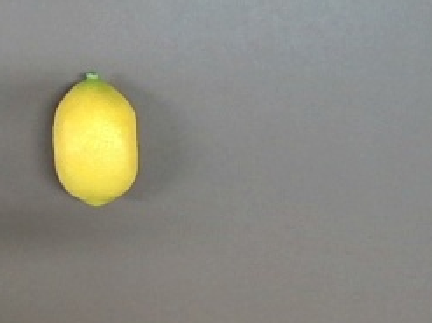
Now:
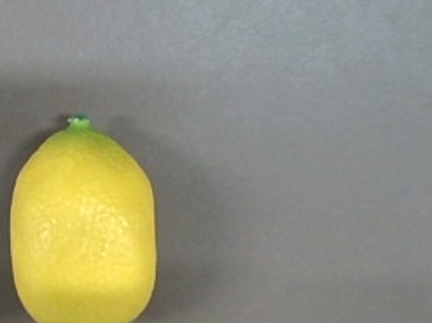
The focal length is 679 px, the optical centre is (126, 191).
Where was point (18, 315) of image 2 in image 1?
[59, 195]
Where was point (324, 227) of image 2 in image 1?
[245, 137]
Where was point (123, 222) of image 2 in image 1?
[122, 128]
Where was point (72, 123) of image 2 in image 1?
[88, 77]
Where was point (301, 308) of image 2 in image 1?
[233, 188]
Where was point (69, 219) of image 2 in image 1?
[91, 126]
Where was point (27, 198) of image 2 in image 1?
[67, 115]
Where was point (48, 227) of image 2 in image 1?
[79, 131]
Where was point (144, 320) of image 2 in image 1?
[136, 197]
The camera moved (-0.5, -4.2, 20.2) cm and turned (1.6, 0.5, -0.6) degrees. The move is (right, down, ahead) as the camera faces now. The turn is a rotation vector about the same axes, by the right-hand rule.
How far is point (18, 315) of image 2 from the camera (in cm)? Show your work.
Match in image 1: (59, 195)
Lens distortion: small
Corrected for the turn = (59, 195) rotated by (-1.6, -0.5, 0.6) degrees = (53, 213)
Disparity in y = 213 - 315 = -102 px
Pixels from centre = 213 - 191 = 22 px
Depth = (focal length × move down - pixels from centre × move ahead) / disparity = (679 × (-4.2) - 22 × 20.2) / (-102) = (-2851.8 - 444.4) / (-102) = -3296.2 / (-102) = 32.3 cm
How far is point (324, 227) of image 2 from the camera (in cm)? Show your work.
Match in image 1: (245, 137)
Lens distortion: small
Corrected for the turn = (245, 137) rotated by (-1.6, -0.5, 0.6) degrees = (239, 157)
Disparity in x = 239 - 324 = -85 px
Pixels from centre = 239 - 126 = 113 px
Depth = (focal length × move right - pixels from centre × move ahead) / disparity = (679 × (-0.5) - 113 × 20.2) / (-85) = (-339.5 - 2282.6) / (-85) = -2622.1 / (-85) = 30.8 cm
